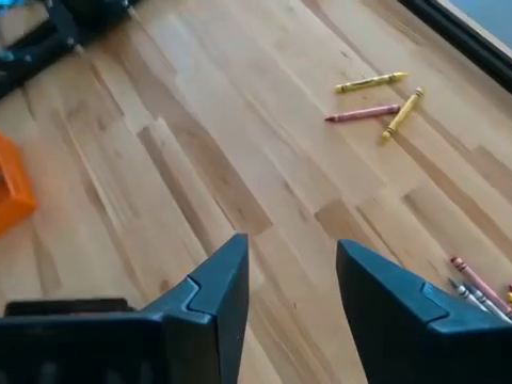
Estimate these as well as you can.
(1) Sorting the pink crayon at (465,270) and the red crayon at (380,111) by pixel x in ascending order, which comes first, the red crayon at (380,111) or the pink crayon at (465,270)?
Solution: The red crayon
(2) Looking through the back of a transparency of this image, is the yellow crayon at (386,79) on the right or left of the pink crayon at (465,270)?
Solution: Right
(3) In top-left-origin pixel coordinates, would checking whether the y of the red crayon at (380,111) exceeds the y of the pink crayon at (465,270) return true?
Solution: No
